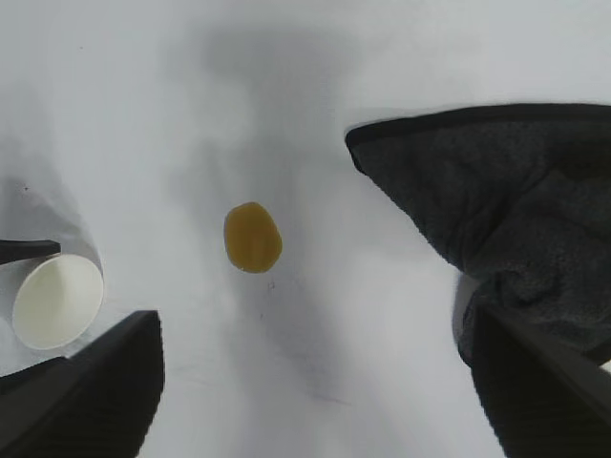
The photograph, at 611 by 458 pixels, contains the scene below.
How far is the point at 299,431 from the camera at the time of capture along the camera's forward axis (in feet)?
0.942

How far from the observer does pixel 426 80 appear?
0.253 meters

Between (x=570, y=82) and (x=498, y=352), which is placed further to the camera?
(x=570, y=82)

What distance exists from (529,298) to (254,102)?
18.3 cm

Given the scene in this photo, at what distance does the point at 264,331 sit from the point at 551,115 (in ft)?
0.632

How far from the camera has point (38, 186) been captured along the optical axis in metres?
0.362

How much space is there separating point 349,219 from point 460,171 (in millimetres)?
65

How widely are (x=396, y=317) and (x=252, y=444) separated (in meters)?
0.123

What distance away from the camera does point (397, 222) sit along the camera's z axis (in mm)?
262

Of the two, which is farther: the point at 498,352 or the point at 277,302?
the point at 277,302

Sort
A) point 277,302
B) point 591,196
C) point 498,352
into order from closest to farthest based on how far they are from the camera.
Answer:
point 498,352 → point 591,196 → point 277,302

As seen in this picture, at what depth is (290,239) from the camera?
28.7cm

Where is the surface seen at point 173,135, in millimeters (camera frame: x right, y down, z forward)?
(-87, -53, 316)

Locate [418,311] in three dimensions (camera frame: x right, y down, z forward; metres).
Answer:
(0.058, 0.049, 0.259)

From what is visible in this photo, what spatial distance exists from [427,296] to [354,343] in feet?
0.162

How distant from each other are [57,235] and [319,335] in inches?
8.27

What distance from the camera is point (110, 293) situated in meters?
0.343

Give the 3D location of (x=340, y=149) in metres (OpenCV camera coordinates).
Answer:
(0.018, -0.039, 0.273)

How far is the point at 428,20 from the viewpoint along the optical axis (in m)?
0.252

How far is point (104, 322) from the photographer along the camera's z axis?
0.345m

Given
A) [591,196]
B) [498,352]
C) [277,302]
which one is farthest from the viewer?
[277,302]

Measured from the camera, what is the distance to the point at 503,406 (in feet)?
0.323

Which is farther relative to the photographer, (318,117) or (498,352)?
(318,117)
